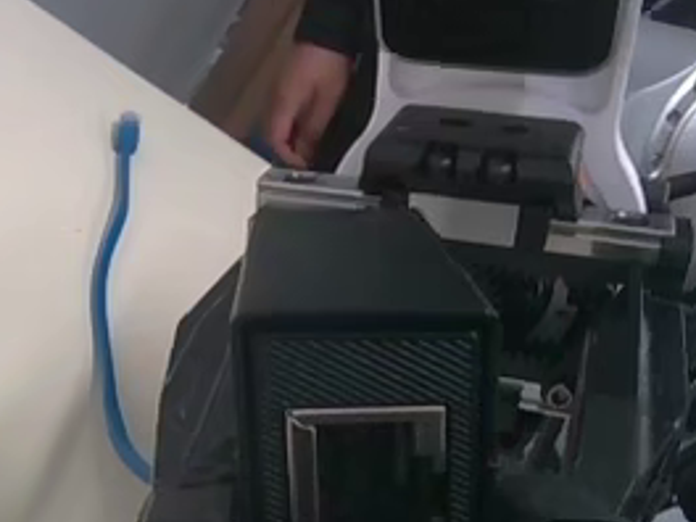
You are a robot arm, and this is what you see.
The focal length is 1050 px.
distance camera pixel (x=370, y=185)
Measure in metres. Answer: It's roughly 0.18 m from the lens.
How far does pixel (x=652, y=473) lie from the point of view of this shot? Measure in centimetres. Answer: That's 14 cm.
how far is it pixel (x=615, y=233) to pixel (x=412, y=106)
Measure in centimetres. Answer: The distance is about 5 cm.
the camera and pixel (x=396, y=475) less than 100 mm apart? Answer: Yep.
